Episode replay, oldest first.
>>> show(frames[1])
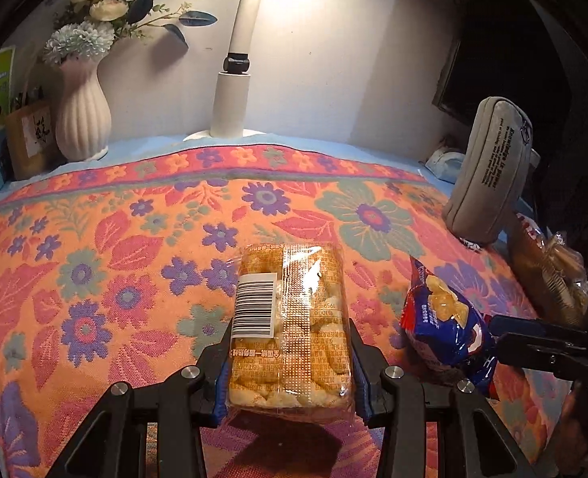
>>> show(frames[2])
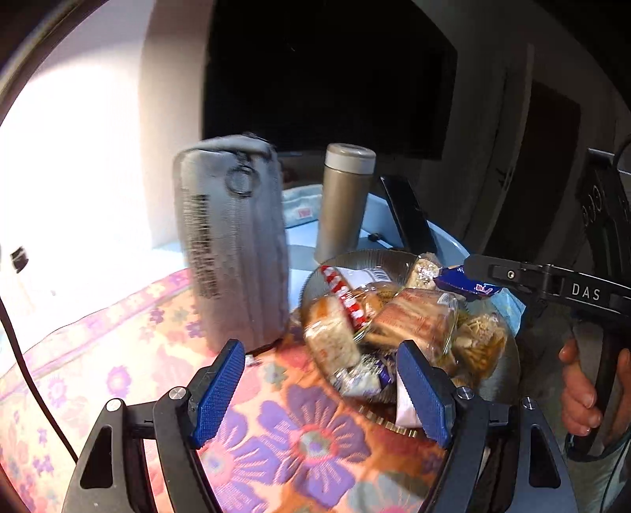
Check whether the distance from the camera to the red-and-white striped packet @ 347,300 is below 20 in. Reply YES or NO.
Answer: YES.
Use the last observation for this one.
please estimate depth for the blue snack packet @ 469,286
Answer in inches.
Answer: 9.0
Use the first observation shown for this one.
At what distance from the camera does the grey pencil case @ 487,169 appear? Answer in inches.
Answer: 9.1
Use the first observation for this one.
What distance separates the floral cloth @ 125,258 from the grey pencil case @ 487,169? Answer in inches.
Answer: 15.3
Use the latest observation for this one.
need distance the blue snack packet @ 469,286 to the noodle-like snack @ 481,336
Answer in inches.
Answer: 2.2
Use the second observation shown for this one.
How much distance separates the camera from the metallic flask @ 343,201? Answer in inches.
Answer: 12.9
